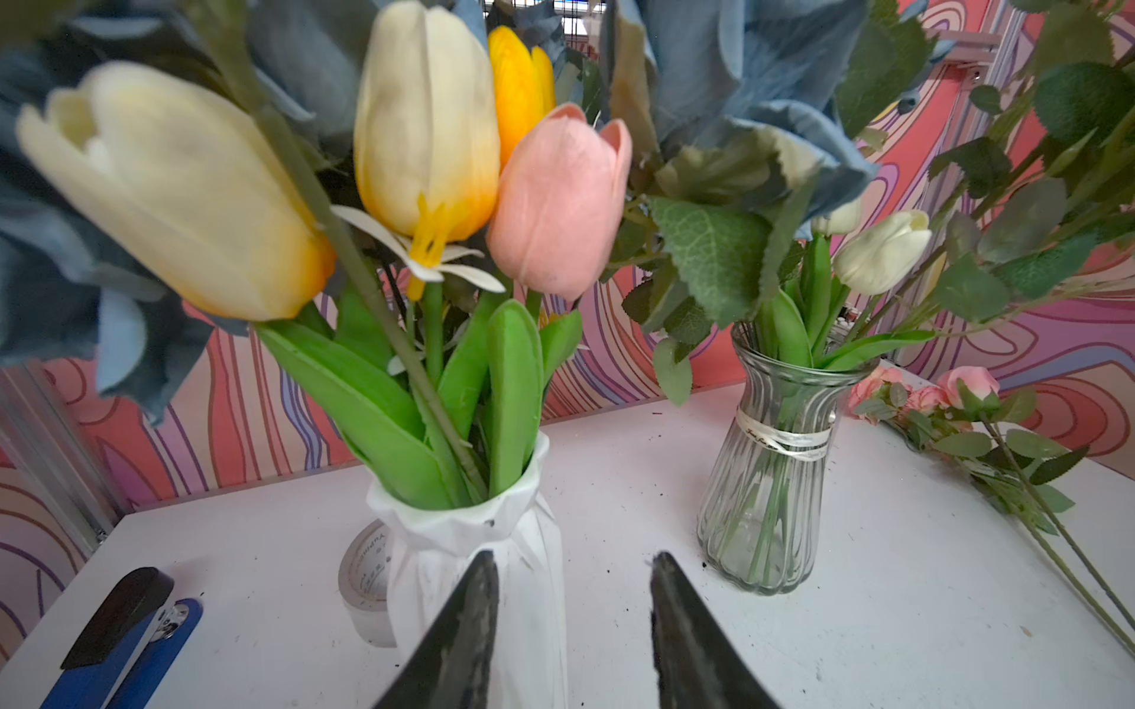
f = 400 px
If the robot shifts sideways to the camera's left, does it go away from or toward the tape roll?
Options: toward | away from
Answer: toward
Within the frame, could more equal-width items be lined up side by side to the left of the tape roll than to its right?
Options: yes | no
Answer: no
